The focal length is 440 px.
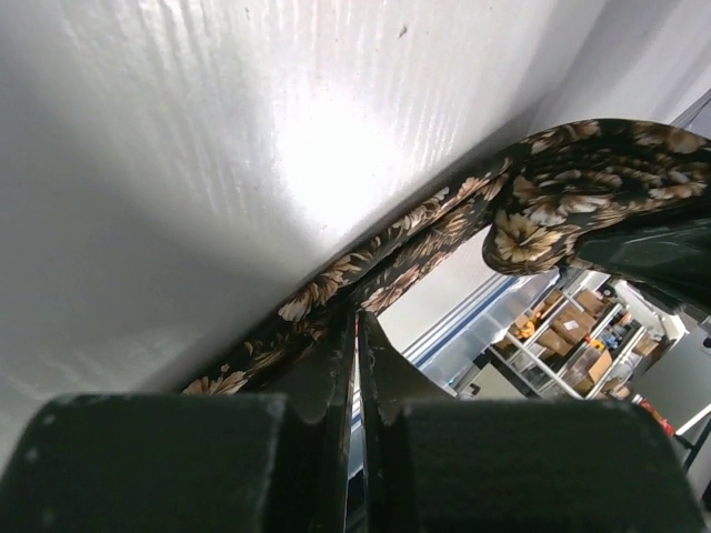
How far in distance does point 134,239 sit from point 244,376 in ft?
0.18

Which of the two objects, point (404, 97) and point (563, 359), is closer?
point (404, 97)

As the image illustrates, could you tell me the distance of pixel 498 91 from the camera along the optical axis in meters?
0.12

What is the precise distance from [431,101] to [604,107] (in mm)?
170

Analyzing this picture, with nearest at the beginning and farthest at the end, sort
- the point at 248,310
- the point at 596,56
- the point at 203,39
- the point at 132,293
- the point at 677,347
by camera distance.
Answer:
the point at 203,39, the point at 132,293, the point at 248,310, the point at 596,56, the point at 677,347

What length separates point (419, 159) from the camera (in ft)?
0.38

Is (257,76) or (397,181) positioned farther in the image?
(397,181)

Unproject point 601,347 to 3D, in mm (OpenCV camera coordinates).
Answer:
(2198, 735, 3773)

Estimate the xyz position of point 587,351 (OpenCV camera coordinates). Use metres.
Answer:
(2.058, 0.770, 3.758)

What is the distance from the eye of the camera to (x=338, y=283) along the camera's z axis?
0.392ft

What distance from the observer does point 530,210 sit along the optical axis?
0.459 feet

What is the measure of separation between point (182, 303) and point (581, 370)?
425.1cm

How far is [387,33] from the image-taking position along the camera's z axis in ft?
0.24

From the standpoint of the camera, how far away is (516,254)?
0.15m

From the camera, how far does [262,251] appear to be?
3.70 inches

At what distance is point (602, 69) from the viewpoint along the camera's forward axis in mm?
176

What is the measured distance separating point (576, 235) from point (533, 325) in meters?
4.15
